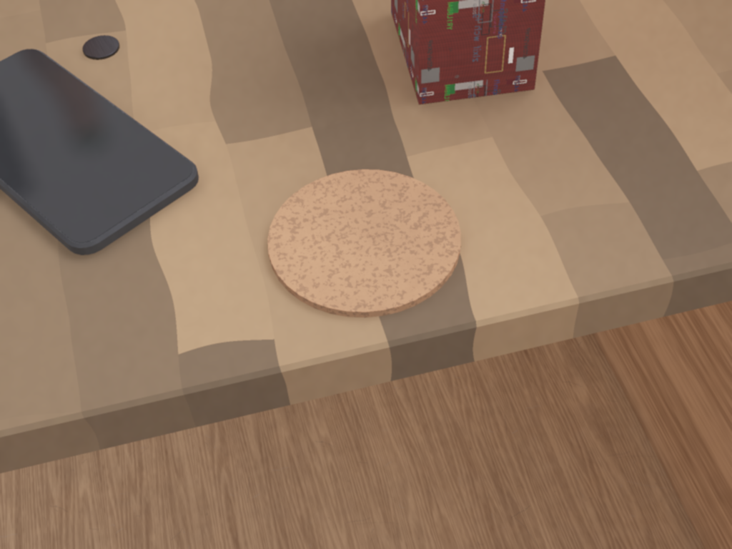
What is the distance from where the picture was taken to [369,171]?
0.49 meters

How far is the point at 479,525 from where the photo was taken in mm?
1197

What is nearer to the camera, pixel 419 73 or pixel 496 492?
pixel 419 73

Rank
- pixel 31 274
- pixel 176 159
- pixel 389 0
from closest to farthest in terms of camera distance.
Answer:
pixel 31 274 < pixel 176 159 < pixel 389 0

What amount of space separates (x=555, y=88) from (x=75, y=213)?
26.0 cm

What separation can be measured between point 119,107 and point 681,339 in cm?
77.1

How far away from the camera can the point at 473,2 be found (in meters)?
0.48

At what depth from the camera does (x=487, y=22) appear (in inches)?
19.42

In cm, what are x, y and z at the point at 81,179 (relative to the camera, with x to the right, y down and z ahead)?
(-14.1, -4.7, 48.7)

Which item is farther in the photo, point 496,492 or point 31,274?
point 496,492

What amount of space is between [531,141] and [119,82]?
230 mm

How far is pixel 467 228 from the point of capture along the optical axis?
468 mm

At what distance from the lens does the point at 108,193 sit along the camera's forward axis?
48.0cm

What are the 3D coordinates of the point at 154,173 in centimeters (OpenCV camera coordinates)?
(-10.5, -5.0, 48.8)

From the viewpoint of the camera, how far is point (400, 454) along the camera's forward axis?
1265 millimetres

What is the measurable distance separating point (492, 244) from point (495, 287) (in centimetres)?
2.6

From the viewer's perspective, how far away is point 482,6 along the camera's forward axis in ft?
1.59
